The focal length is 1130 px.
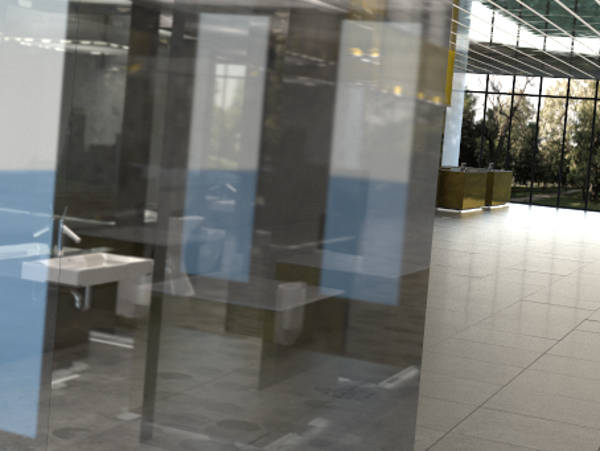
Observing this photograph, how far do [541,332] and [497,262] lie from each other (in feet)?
30.4

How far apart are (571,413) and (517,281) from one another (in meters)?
11.0

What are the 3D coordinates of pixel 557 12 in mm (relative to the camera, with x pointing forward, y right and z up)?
(27986, 6172, 5192)

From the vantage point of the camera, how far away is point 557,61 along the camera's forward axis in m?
43.3

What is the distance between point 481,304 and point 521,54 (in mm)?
24544

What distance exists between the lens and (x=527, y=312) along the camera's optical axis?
18.2 metres

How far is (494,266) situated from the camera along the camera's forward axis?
24.7 m

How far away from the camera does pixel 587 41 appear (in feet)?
114

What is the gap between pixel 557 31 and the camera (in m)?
32.3

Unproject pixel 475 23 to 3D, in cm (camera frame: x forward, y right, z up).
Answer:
(3174, 480, 563)

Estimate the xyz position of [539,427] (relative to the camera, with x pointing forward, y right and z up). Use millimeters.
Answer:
(10828, 2163, -1844)

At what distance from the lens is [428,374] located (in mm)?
12677

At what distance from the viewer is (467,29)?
111 feet

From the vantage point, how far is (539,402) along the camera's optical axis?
468 inches

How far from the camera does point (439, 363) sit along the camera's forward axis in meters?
13.4
